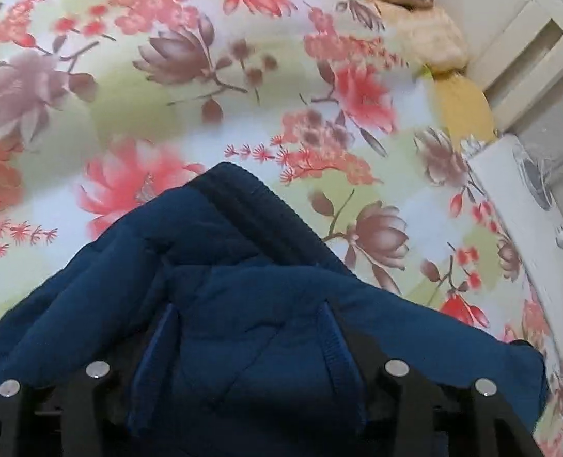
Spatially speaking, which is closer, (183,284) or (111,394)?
(111,394)

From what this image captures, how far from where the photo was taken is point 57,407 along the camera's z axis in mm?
55

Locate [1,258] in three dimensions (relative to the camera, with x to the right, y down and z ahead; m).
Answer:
(-0.163, 0.018, 0.133)

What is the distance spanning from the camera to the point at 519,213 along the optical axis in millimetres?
591

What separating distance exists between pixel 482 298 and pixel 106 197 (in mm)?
303

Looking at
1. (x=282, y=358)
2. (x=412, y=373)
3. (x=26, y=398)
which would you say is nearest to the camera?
(x=26, y=398)

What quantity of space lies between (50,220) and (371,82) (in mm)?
304

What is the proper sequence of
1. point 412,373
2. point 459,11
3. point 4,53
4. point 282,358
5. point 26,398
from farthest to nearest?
1. point 459,11
2. point 4,53
3. point 282,358
4. point 412,373
5. point 26,398

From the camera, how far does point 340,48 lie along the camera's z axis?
27.3 cm

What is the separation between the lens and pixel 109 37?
175 mm

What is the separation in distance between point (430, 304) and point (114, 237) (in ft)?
0.697

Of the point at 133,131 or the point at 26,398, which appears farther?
the point at 133,131

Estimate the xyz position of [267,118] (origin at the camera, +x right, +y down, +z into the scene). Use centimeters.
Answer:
(-0.9, -8.3, 23.3)

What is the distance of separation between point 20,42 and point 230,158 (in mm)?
194

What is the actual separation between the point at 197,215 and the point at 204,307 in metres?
0.037

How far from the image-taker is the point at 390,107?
0.970 feet

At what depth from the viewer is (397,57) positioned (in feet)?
1.024

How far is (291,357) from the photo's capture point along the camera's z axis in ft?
0.354

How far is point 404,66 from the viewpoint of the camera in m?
0.318

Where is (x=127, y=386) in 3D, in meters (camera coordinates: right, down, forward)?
(-0.038, 0.041, 0.067)

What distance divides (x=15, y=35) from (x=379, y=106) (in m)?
0.335

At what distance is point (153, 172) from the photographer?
187mm

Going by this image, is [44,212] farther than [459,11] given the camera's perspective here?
No
